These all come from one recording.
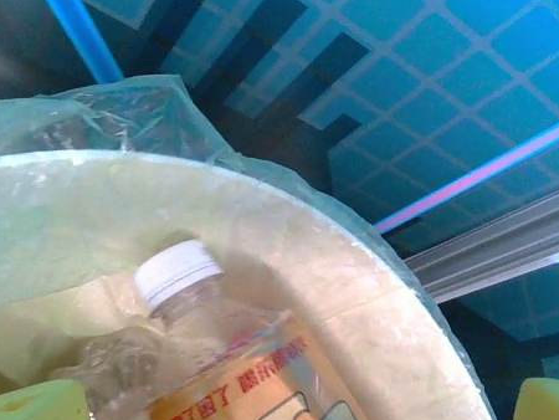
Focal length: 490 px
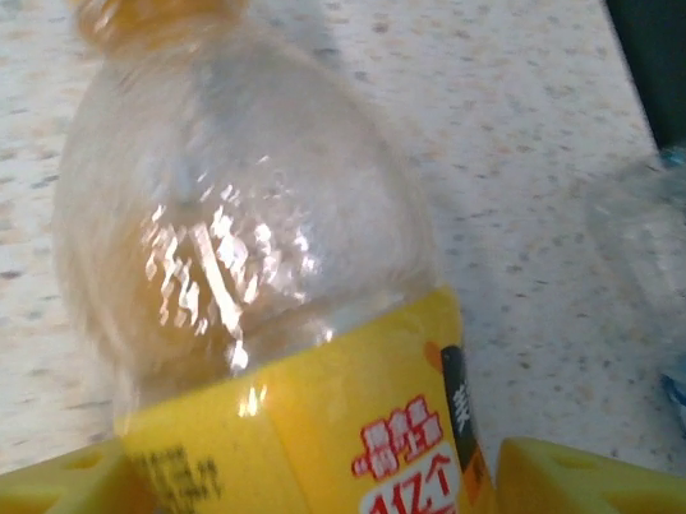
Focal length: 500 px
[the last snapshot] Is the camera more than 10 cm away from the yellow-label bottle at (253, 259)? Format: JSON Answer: {"answer": false}
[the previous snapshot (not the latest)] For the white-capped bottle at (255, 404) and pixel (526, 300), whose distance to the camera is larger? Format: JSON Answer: {"answer": "pixel (526, 300)"}
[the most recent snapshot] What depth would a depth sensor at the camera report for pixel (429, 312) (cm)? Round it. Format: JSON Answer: {"answer_cm": 7}
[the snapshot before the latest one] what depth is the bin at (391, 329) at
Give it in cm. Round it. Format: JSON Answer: {"answer_cm": 20}
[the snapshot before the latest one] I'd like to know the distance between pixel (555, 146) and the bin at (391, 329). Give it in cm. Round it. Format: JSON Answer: {"answer_cm": 21}
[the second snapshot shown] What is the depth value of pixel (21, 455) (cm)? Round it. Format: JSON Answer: {"answer_cm": 10}
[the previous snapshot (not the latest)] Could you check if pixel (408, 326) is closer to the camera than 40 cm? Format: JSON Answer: {"answer": true}
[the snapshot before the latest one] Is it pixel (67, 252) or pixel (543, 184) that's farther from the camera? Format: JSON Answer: {"answer": "pixel (543, 184)"}
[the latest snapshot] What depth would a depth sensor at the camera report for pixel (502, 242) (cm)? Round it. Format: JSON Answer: {"answer_cm": 16}
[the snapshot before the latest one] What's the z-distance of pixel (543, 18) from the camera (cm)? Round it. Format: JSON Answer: {"answer_cm": 24}
